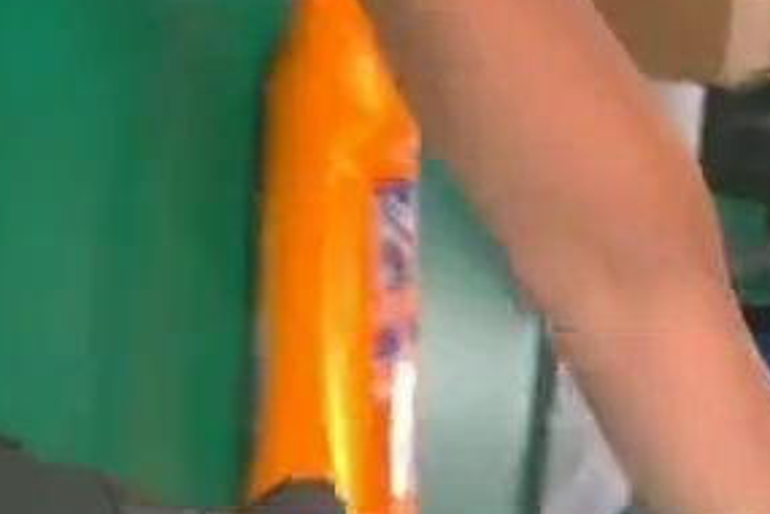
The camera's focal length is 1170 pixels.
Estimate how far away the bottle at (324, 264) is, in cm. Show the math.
True size: about 6.9 cm
Edge pixels: (260, 264), (417, 266)
Size in pixels = sqrt((417 - 260)^2 + (266 - 264)^2) = 157 px
Depth = focal length * true size / size in pixels = 1170 * 6.9 / 157 = 51.4 cm
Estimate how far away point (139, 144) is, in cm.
44.2
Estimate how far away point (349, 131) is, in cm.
48.6
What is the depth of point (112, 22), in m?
0.418
